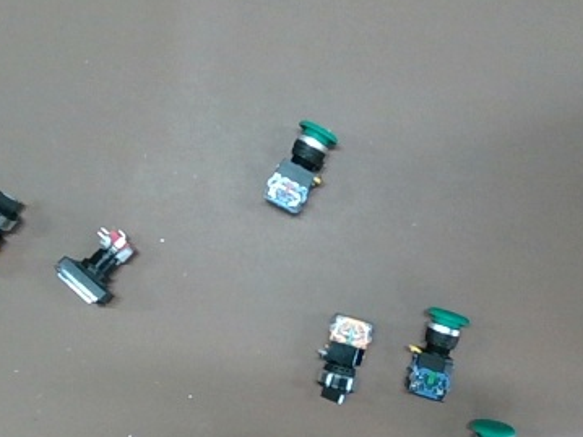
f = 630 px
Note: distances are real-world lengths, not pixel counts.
[INFO] the point at [103, 69] ↔ the point at [578, 419] distance: 54.7 cm
[INFO] the point at [471, 192] depth (from camera): 58.1 cm
[INFO] the point at [513, 194] depth (from camera): 58.1 cm
